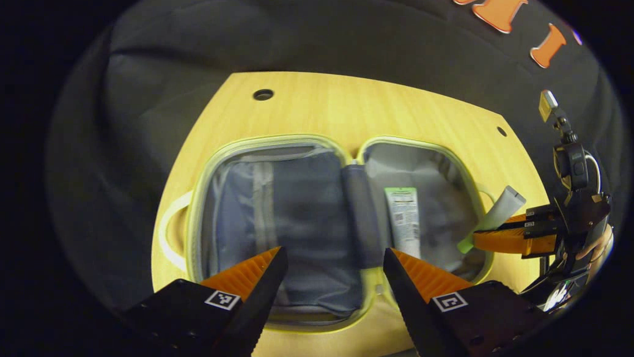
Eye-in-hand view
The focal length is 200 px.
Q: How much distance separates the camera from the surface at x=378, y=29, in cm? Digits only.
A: 33.3
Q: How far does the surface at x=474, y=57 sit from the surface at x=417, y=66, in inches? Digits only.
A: 7.1
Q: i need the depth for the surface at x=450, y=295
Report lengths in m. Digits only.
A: 0.061
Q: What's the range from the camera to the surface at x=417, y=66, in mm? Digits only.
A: 403
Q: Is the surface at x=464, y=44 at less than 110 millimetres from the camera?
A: Nope
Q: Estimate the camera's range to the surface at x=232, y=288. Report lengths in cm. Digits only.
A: 8.4
